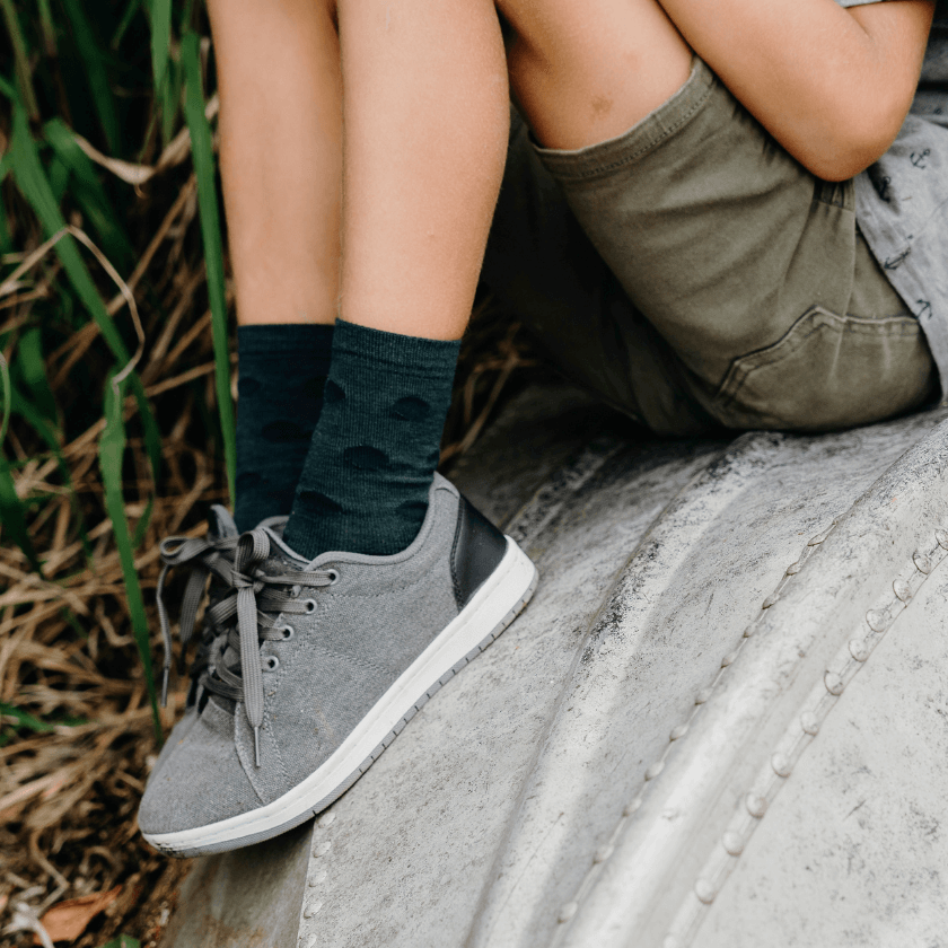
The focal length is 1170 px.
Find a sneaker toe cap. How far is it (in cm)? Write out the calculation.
Location: (196, 784)
Endpoints: (140, 828), (236, 754)
Span in the image = sqrt((236 - 140)^2 + (828 - 754)^2) = 121 px
Physical span: about 5.5 cm
Distance from the camera = focal length * physical span / span in the image = 1170 * 5.5 / 121 = 53.2 cm
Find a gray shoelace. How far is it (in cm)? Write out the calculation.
Location: (236, 612)
Endpoints: (227, 540), (256, 765)
Span in the image = sqrt((256 - 227)^2 + (765 - 540)^2) = 227 px
Physical span: about 10.7 cm
Distance from the camera = focal length * physical span / span in the image = 1170 * 10.7 / 227 = 55.1 cm
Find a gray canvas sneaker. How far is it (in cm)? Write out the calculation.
Location: (325, 672)
Endpoints: (146, 837), (488, 523)
Span in the image = sqrt((488 - 146)^2 + (837 - 523)^2) = 464 px
Physical span: about 21.6 cm
Distance from the camera = focal length * physical span / span in the image = 1170 * 21.6 / 464 = 54.5 cm
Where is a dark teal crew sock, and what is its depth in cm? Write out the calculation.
Location: (374, 444)
Endpoints: (340, 550), (407, 338)
Span in the image = sqrt((407 - 340)^2 + (550 - 338)^2) = 222 px
Physical span: about 10.2 cm
Distance from the camera = focal length * physical span / span in the image = 1170 * 10.2 / 222 = 53.8 cm
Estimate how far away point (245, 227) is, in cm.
60.9
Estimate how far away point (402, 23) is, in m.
0.500
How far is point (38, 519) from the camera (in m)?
0.808
